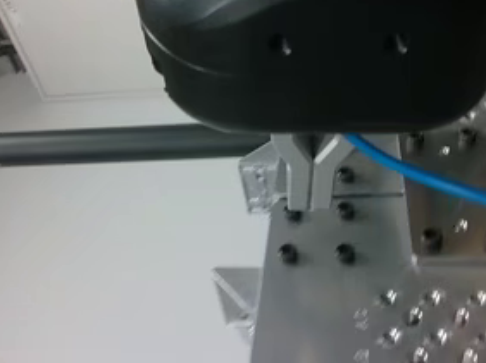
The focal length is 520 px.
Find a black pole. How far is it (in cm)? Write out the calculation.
Pixel: (99, 145)
Edges: (83, 129), (84, 162)
Size in pixels = √((84 − 83)² + (162 − 129)²) = 33 px
Physical size ≈ 2.8 cm
Depth = focal length × physical size ÷ size in pixels = 520 × 2.8 ÷ 33 = 44.1 cm
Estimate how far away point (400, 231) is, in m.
0.276
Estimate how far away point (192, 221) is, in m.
1.256
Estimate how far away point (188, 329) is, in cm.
104.3
